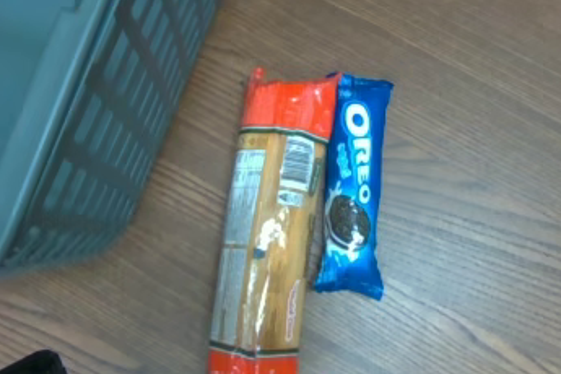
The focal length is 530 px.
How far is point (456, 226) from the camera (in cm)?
48.7
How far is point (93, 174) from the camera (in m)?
0.31
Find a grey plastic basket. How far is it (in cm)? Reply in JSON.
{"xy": [15, 13], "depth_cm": 47.2}
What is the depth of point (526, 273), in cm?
48.5
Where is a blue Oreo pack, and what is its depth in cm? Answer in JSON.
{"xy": [358, 132], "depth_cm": 45.2}
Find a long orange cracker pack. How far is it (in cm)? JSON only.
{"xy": [290, 106], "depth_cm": 44.3}
